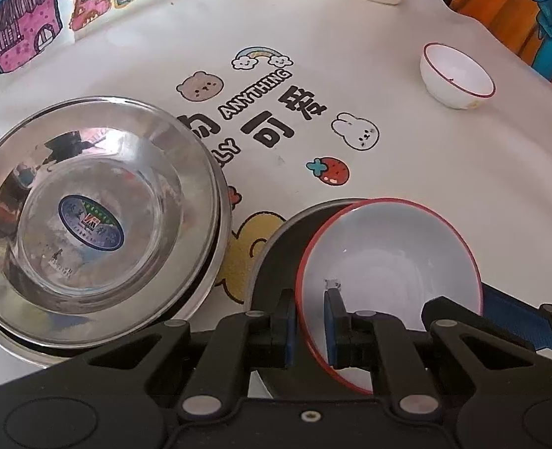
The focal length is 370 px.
What's the camera's distance to the surface at x=422, y=263? Roughly is fine. -> Roughly 17 centimeters.
What's the camera's distance to the surface at x=388, y=109? Roughly is fine. -> Roughly 32 centimeters.
What's the camera's distance to the surface at x=90, y=426? Roughly is fine. -> Roughly 5 centimeters.
What's the camera's distance to the surface at x=325, y=95? Roughly is fine. -> Roughly 31 centimeters.
What's the camera's distance to the surface at x=227, y=390? Roughly is fine. -> Roughly 7 centimeters.
What's the camera's distance to the surface at x=536, y=76? Roughly is fine. -> Roughly 46 centimeters.
camera to the surface at x=444, y=266 distance pls
Roughly is fine. -> Roughly 16 centimeters.
Could you work out the distance between the surface at x=388, y=109 and the surface at x=422, y=263? Roughly is fine. -> Roughly 20 centimeters.
